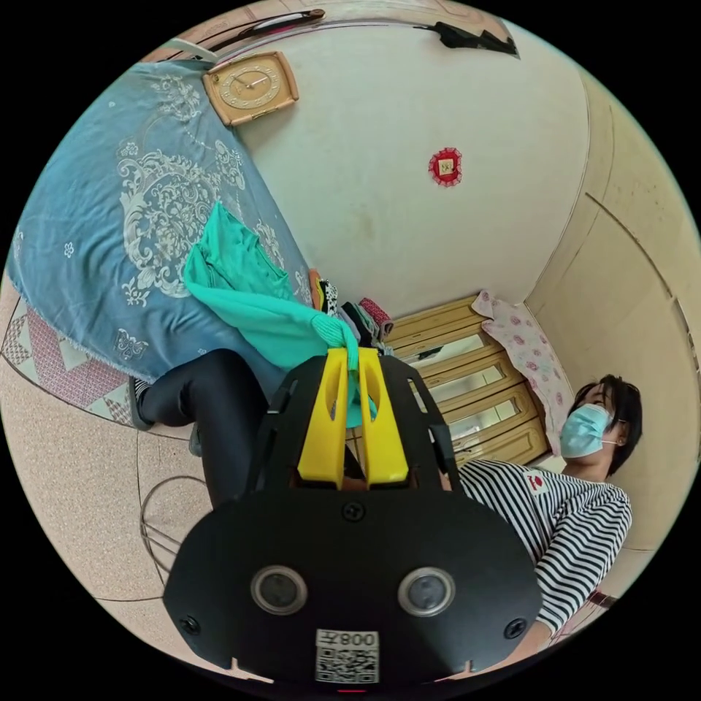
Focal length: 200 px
> How far is the spot at 456,342 from where the picture was taken, in metres?
2.09 m
> Distance of the spot at 428,301 from the lens, in metres?
2.25 m
> Is the spot at 480,278 farther from the camera than the spot at 423,221, or is it the other way around?
The spot at 480,278
> Give me the range from the camera to the spot at 487,239. (in metres)
1.51 m
